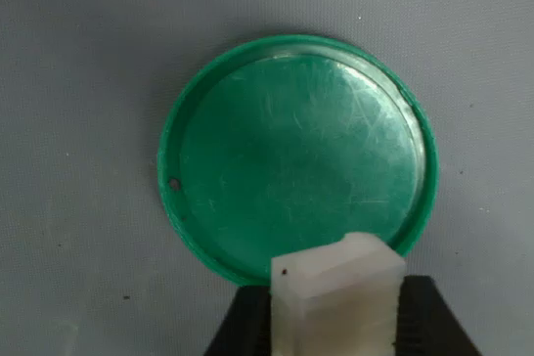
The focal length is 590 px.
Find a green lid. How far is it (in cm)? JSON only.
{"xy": [298, 144], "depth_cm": 18.8}
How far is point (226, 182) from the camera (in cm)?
19.2
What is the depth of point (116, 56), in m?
0.18
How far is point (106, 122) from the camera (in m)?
0.19
